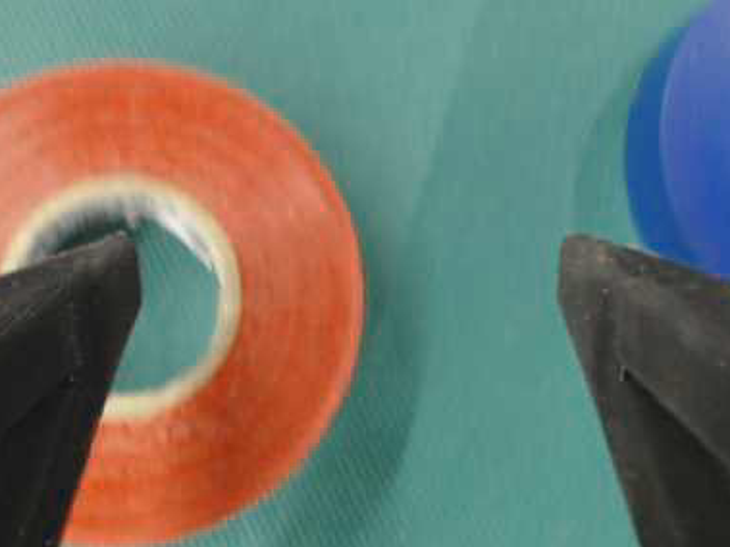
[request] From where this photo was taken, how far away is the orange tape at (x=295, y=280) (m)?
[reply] 0.190
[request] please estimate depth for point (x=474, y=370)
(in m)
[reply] 0.211
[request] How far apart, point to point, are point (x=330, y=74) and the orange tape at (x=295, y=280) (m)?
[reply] 0.043
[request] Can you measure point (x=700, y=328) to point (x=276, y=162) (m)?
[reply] 0.093
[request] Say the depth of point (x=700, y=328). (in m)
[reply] 0.112
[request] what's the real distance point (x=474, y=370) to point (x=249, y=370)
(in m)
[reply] 0.043
